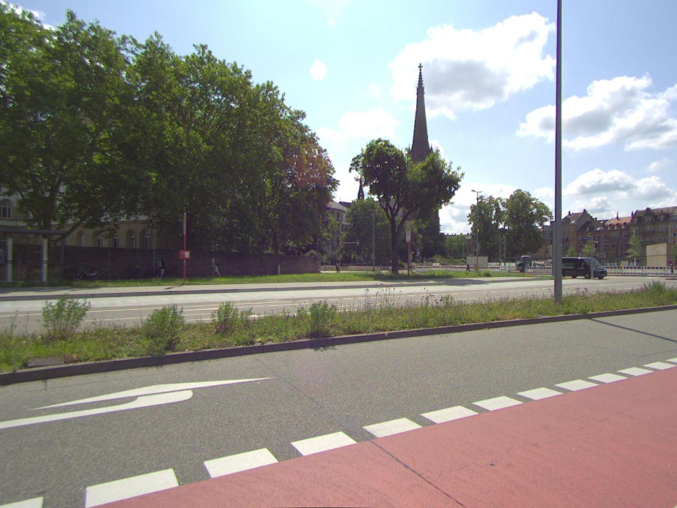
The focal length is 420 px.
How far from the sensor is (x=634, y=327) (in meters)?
9.16

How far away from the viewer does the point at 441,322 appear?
27.7ft

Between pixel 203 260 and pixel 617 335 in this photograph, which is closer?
pixel 617 335

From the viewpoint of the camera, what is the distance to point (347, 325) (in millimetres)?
7656

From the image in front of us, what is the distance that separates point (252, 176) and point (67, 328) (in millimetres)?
29291

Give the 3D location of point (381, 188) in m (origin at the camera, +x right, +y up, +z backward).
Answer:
(3.56, 5.27, -34.94)

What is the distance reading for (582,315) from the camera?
10633 mm

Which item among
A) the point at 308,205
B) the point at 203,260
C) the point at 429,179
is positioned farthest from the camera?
the point at 308,205

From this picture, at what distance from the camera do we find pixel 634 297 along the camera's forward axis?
1305cm

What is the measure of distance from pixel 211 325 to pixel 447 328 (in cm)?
454

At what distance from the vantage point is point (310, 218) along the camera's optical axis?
4525 cm

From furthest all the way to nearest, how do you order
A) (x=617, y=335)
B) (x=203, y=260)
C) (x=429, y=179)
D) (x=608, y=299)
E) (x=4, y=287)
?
(x=203, y=260), (x=429, y=179), (x=4, y=287), (x=608, y=299), (x=617, y=335)

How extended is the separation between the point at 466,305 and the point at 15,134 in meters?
23.0

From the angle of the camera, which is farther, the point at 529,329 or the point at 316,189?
the point at 316,189

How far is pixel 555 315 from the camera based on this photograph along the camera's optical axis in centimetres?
1034

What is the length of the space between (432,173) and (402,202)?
10.5 feet

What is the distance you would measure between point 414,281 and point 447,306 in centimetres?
1599

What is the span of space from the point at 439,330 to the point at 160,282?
54.2 feet

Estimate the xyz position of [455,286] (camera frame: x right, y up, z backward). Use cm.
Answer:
(647, -172, -2335)

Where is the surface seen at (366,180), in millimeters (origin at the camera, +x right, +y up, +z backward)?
(2263, 5782, -34132)

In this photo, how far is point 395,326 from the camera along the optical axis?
7.94 metres

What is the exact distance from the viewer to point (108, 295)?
1623 cm

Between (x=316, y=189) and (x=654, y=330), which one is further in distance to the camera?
(x=316, y=189)
